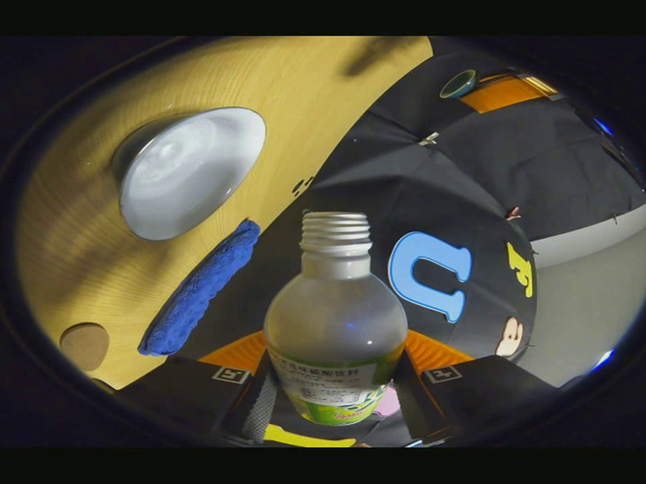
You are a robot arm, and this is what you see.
### Where along the depth axis is point [343, 389], counting from the camera?
0.074 meters

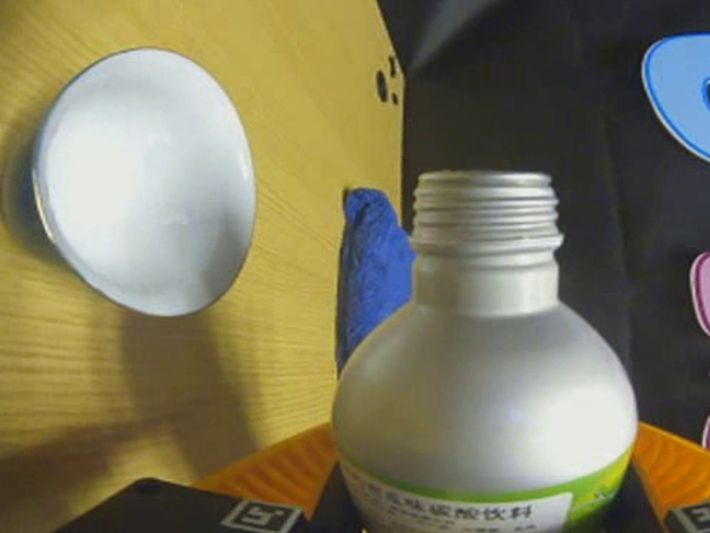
### Where along the depth axis is the bottle near [487, 393], counting from the camera?
0.077 meters

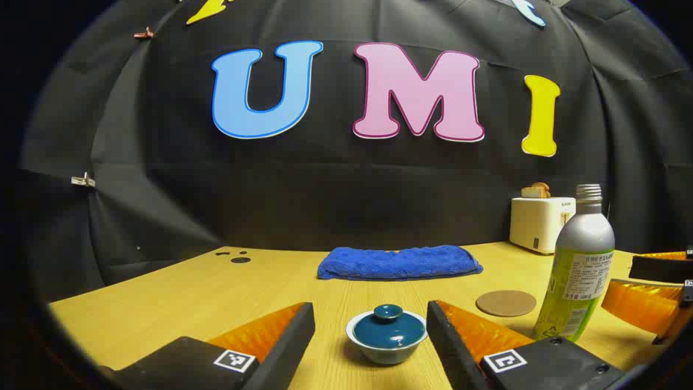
### Where along the depth axis is the folded blue towel near [400, 262], counting from the camera?
0.479 meters

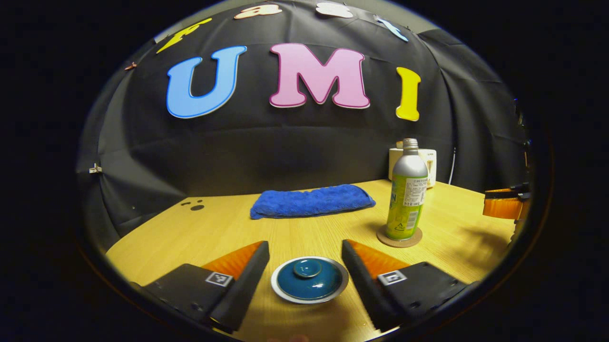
### Where along the depth axis is the blue towel near [312, 200], counting from the camera?
0.431 meters

